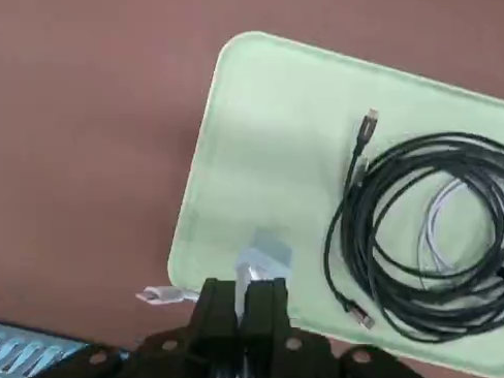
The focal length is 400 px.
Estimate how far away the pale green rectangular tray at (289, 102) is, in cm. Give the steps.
True span ≈ 27.0 cm
Opposite edges: (348, 340), (422, 77)
Apparent span = √((422 − 348)² + (340 − 77)²) = 273 px
Distance from the camera = focal length × true span ÷ apparent span = 400 × 27.0 ÷ 273 = 39.6 cm
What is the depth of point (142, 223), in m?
0.396
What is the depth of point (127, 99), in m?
0.378
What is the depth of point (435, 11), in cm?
36.1
